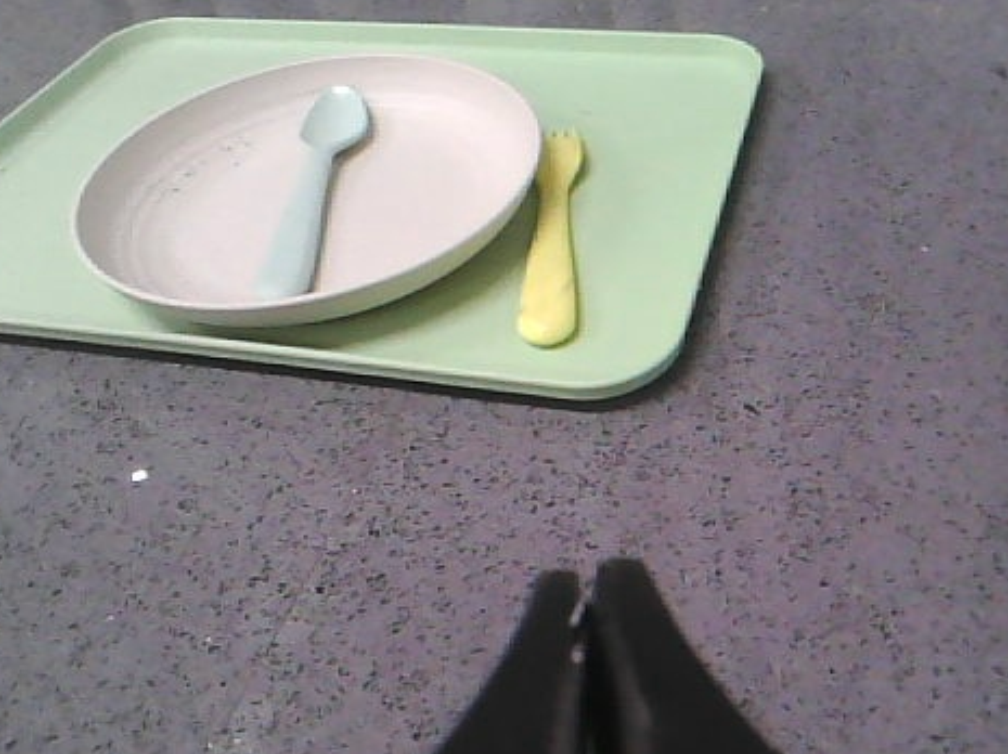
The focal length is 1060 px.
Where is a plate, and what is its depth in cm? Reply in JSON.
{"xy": [181, 211], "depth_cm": 47.9}
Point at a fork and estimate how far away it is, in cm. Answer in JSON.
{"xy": [545, 323], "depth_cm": 39.7}
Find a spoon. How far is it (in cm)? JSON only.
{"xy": [339, 118], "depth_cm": 51.7}
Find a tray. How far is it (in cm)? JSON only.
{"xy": [657, 102], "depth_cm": 52.5}
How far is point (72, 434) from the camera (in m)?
0.385
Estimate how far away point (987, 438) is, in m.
0.344
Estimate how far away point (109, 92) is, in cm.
58.9
